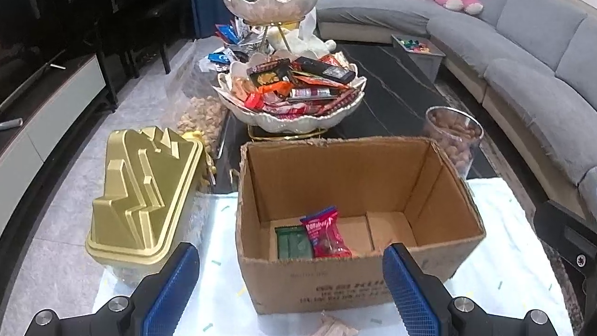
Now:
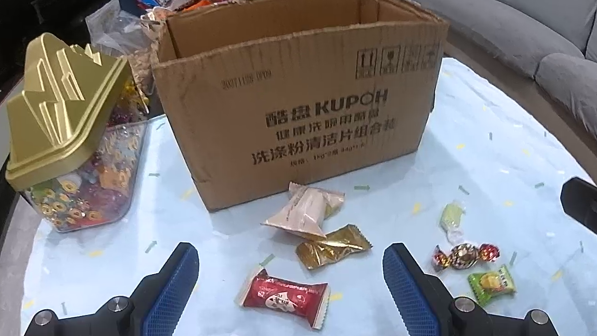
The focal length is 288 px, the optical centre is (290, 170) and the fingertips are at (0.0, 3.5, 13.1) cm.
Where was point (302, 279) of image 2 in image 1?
out of view
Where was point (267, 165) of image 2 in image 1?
[309, 302]
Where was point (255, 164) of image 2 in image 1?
[301, 302]
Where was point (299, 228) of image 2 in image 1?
out of view
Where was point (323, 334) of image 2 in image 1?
out of view
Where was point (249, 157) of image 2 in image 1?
[297, 299]
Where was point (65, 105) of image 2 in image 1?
[148, 214]
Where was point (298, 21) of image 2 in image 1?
[365, 166]
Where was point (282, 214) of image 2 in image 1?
out of view
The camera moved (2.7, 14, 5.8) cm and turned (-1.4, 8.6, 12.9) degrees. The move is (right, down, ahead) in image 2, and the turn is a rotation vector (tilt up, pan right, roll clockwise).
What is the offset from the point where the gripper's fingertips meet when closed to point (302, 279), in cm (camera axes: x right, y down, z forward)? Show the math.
Match in image 1: out of view, so can't triangulate
Depth by eye: about 21.2 cm
Right of the camera: about 0.9 cm
Down from the camera: about 8.4 cm
Offset = (right, down, depth) - fingertips = (0.9, 8.4, 21.2) - (0.0, 3.5, 13.1) = (0.9, 4.9, 8.1) cm
Between the fingers? no
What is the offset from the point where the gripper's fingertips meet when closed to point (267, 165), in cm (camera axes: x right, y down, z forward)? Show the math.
Match in image 1: (309, 302)
Lens distortion: too large to triangulate
Depth by eye: about 24.0 cm
Right of the camera = (x - centre x) * depth / focal length = (267 - 290) * 24.0 / 288 = -1.9 cm
Down from the camera = (y - centre y) * depth / focal length = (165 - 170) * 24.0 / 288 = -0.4 cm
Offset = (right, down, depth) - fingertips = (-1.9, -0.4, 24.0) - (0.0, 3.5, 13.1) = (-1.9, -3.9, 10.9) cm
Between the fingers? no
